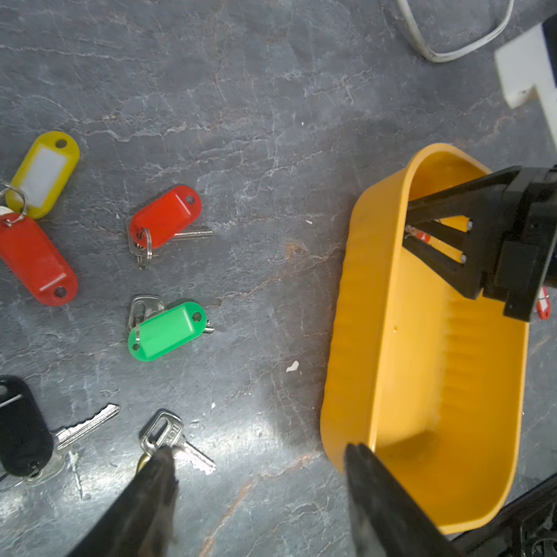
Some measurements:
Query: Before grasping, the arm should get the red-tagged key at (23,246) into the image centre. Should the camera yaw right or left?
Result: Left
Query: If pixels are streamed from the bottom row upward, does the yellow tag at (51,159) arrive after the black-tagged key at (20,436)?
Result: Yes
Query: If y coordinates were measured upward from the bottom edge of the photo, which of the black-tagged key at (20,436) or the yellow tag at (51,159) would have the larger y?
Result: The yellow tag
